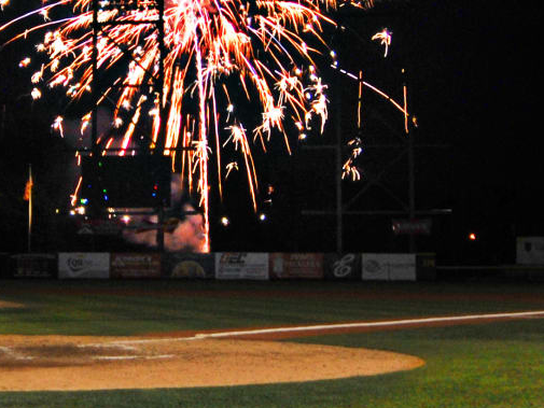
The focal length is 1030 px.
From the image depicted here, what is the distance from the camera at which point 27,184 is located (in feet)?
147

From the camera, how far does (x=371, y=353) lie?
11333 mm

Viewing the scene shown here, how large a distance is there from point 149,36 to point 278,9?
361 cm

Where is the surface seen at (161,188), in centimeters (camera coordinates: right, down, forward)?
(-312, -42, 2899)

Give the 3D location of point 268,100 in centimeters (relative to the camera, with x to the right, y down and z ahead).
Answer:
(-10, -293, 2936)

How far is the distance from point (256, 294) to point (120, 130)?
257 inches

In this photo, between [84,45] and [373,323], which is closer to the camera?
[373,323]

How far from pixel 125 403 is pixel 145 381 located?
147cm

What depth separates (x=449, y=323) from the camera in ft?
55.4

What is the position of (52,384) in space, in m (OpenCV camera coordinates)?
(-1.70, 1.40, 7.91)

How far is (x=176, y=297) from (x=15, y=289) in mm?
7534

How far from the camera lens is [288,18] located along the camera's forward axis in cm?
2881

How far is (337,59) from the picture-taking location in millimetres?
37163

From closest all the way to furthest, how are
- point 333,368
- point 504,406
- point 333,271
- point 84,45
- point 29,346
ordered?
point 504,406
point 333,368
point 29,346
point 84,45
point 333,271

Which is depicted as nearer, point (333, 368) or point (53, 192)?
point (333, 368)

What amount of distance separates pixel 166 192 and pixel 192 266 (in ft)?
34.5

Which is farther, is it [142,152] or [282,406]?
[142,152]

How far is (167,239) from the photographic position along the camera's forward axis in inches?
1618

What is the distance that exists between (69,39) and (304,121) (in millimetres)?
8123

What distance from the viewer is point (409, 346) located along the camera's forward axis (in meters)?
12.4

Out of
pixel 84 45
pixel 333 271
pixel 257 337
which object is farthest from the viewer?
pixel 333 271

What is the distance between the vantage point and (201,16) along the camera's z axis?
28238mm

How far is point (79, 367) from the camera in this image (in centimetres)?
932
